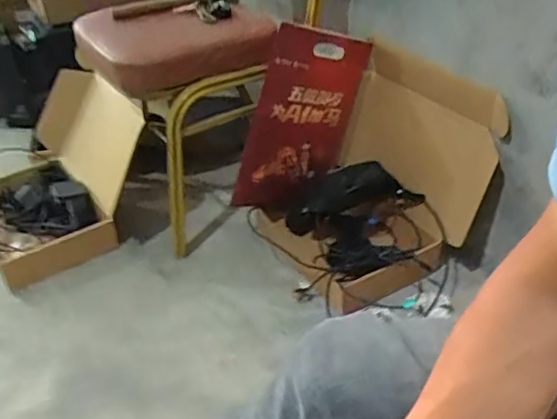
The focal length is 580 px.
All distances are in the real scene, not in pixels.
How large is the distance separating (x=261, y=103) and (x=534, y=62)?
485mm

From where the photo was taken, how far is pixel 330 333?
57.3 cm

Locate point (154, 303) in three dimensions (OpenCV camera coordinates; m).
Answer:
(-0.242, 0.184, 1.125)

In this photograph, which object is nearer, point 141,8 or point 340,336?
point 340,336

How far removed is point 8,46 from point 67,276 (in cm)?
54.8

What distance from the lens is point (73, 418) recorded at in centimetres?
96.1

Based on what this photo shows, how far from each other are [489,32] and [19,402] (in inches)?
39.73

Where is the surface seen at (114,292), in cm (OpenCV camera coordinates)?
(-32.4, 16.4, 113.5)

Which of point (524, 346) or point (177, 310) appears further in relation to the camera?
point (177, 310)

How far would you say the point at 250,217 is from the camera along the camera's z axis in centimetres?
127.1

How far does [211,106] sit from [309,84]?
20.5cm

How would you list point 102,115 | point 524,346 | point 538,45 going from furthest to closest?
point 102,115 → point 538,45 → point 524,346

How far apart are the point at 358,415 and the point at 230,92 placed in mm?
727

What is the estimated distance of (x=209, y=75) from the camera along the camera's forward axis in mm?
1026

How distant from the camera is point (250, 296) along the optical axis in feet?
3.800

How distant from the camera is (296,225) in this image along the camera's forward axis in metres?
1.318

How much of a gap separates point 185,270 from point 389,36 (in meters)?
0.651

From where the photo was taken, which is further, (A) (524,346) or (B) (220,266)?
(B) (220,266)

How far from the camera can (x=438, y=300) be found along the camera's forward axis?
3.665ft

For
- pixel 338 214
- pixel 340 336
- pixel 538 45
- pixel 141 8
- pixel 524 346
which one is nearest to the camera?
pixel 524 346

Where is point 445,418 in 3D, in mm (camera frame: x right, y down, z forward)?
(121, 151, 417)

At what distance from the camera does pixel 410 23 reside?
3.889 ft

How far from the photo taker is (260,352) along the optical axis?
1085 mm
